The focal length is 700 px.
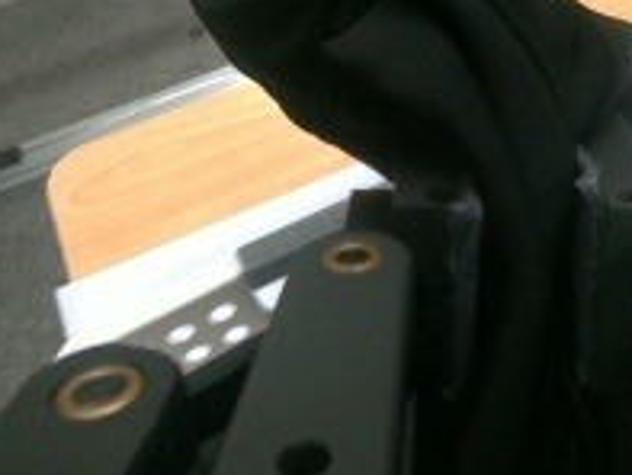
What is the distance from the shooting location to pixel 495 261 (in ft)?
0.30

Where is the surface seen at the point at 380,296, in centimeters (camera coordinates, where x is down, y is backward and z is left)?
(0.6, -7.4, -0.7)

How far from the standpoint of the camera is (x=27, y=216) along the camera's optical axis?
3.874ft

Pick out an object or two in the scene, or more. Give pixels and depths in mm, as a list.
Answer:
- garment (450, 46): 96 mm

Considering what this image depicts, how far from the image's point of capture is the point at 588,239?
0.09 meters

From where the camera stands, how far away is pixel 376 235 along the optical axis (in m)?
0.09

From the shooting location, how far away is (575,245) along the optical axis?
9.0cm

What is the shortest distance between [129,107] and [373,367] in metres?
1.26

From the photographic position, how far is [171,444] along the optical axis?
6.7cm

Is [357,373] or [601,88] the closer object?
[357,373]

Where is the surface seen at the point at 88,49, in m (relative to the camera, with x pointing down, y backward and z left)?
(-0.340, -1.345, 0.400)

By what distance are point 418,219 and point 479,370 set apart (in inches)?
0.89

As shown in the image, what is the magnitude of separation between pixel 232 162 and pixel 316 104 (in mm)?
282

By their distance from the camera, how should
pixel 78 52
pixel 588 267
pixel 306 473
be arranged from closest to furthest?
pixel 306 473
pixel 588 267
pixel 78 52

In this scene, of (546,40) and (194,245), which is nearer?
(546,40)

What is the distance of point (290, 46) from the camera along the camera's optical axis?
0.11m

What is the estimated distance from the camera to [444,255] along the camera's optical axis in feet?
0.28

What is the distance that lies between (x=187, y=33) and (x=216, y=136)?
1002mm
